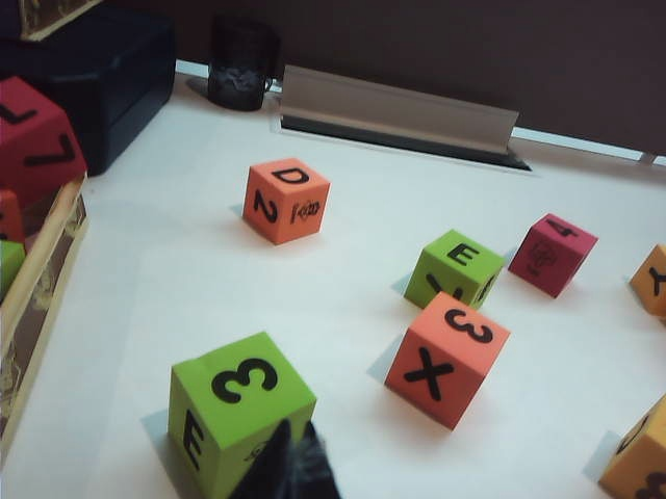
<question>is pixel column 364, row 385 closer than 24 inches to the camera</question>
<answer>yes</answer>
<question>camera to the dark blue box at column 105, row 84 distance pls
Report lengths in inches. Round it.</question>
<answer>approx. 15 inches</answer>
<question>Report the depth value at the black mug at column 241, row 62. Report lengths in inches. Round it.</question>
<answer>approx. 24 inches</answer>
<question>what is distance of pixel column 316, row 243 to the camera
Report lengths in inches. Round it.</question>
<answer>approx. 17 inches</answer>
<question>How far into the scene is pixel column 402, row 210, counting from the camera in inches? Round it.</question>
<answer>approx. 20 inches</answer>
